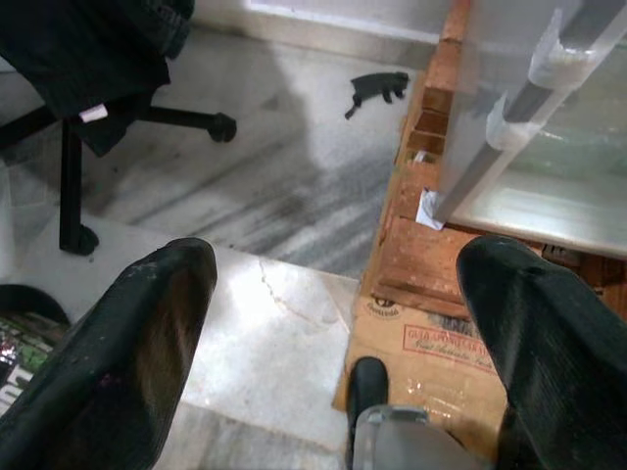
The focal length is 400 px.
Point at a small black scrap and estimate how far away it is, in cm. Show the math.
Pixel: (370, 85)
Endpoints: (352, 98), (407, 77)
Apparent size = √((407 - 352)² + (98 - 77)²) = 59 px
Actual size ≈ 12.4 cm
Distance from the camera = focal length · actual size / apparent size = 400 · 12.4 / 59 = 84.1 cm
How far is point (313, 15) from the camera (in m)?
0.80
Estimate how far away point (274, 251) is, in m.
0.76
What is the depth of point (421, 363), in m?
0.67
